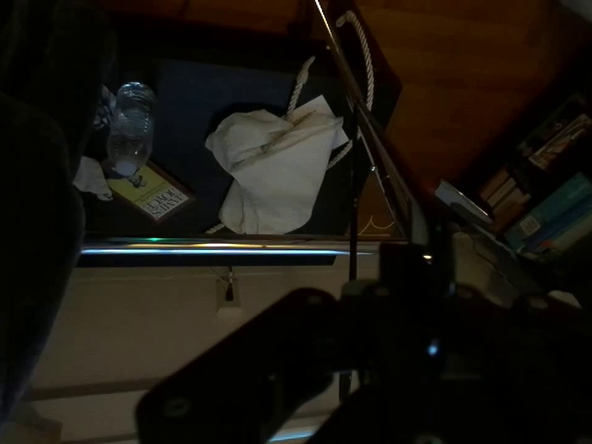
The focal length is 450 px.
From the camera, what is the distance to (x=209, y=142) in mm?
877

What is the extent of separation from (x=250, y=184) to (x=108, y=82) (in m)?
0.300

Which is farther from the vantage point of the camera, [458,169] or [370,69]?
[458,169]

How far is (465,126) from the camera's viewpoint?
1583 millimetres

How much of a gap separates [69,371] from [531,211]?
1498 millimetres

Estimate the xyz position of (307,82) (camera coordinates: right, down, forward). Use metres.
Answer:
(0.021, -0.258, 0.836)

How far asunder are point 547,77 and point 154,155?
1.297 m

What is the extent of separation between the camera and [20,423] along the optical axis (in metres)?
1.124

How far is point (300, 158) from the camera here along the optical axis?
88.5cm

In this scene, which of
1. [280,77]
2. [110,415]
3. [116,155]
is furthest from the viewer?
[110,415]

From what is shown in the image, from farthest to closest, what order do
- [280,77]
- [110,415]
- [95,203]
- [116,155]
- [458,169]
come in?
[458,169], [110,415], [95,203], [280,77], [116,155]

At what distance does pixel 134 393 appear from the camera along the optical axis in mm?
1291

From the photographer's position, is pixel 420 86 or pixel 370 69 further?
pixel 420 86

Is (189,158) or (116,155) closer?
(116,155)

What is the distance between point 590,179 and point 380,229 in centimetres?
77.0

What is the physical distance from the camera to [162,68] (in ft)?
2.551

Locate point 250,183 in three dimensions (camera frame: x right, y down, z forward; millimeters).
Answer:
(-89, -76, 889)

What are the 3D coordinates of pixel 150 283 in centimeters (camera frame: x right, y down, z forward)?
(-49.5, 21.0, 156.6)

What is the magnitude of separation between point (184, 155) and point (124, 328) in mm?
762

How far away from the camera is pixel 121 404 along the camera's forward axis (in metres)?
1.260

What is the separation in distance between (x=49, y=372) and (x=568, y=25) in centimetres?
182.6

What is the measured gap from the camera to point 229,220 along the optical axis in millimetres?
1015

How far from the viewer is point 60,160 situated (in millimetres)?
273
